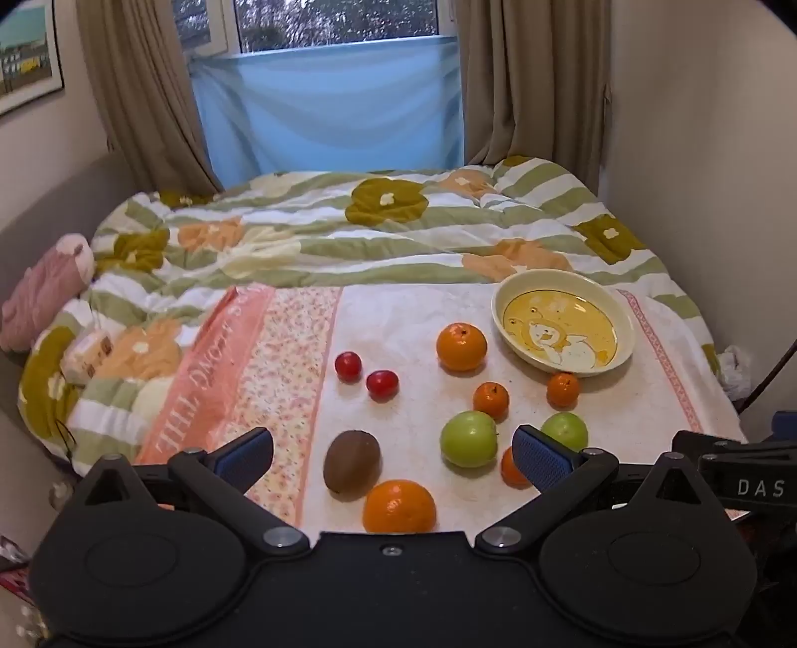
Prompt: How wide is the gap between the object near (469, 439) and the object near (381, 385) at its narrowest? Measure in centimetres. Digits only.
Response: 8.3

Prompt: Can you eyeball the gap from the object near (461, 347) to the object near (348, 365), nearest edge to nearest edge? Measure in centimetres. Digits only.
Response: 8.7

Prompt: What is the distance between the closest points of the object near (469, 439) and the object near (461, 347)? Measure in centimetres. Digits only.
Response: 8.3

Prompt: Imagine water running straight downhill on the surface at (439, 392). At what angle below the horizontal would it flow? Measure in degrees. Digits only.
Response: 0

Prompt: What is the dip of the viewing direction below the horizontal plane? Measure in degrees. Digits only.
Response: 43

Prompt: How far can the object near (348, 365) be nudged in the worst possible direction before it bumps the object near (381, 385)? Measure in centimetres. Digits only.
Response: 2.1

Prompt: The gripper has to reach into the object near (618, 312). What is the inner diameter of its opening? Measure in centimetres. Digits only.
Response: 18.9

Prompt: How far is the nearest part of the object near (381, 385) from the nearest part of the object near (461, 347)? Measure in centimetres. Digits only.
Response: 5.3

